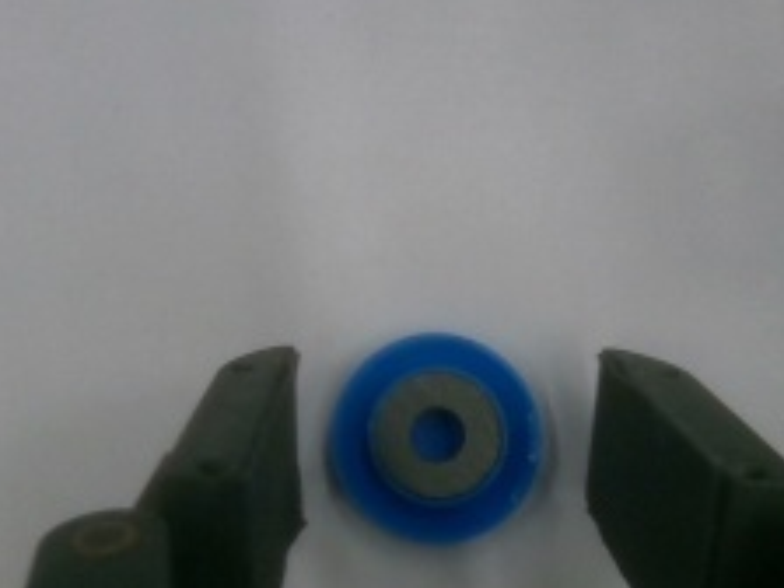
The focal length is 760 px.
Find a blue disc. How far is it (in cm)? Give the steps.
Pixel: (435, 421)
Endpoints: (363, 364), (511, 513)
Apparent span = sqrt((511 - 363)^2 + (513 - 364)^2) = 210 px
Physical span ≈ 2.9 cm
Distance = focal length * physical span / apparent span = 760 * 2.9 / 210 = 10.5 cm
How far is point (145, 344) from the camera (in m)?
0.116
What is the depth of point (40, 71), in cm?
12.1
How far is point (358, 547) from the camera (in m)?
0.112
